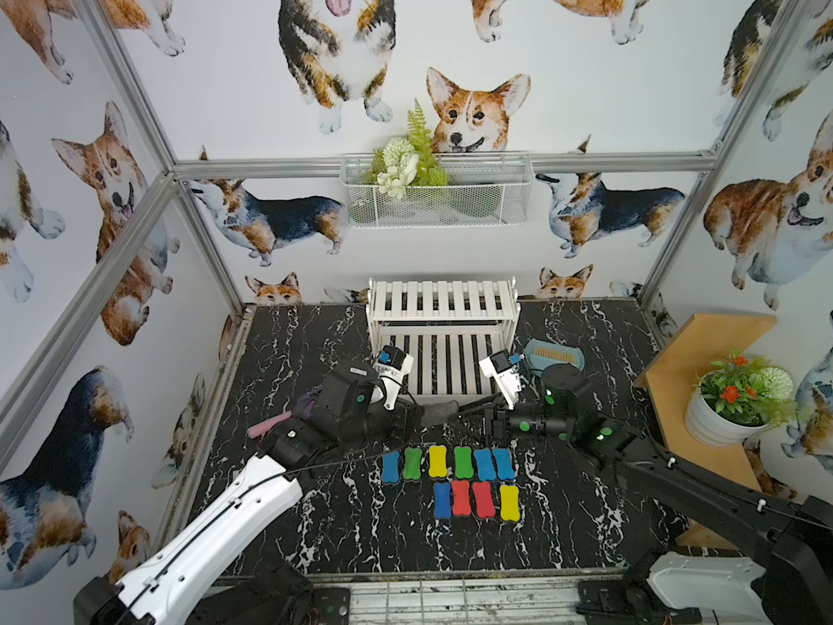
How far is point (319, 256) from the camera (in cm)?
114.4
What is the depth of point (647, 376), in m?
0.991
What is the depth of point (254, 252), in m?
1.137
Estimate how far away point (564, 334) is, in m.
1.172
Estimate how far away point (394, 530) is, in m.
0.843
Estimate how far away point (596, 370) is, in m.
1.091
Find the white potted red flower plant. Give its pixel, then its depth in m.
(729, 405), 0.777 m
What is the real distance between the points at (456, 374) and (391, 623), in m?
0.471
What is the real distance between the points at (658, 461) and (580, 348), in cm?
60.6
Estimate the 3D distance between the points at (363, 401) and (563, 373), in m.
0.289
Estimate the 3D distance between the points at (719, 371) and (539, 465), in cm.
39.0
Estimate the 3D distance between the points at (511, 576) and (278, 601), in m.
0.422
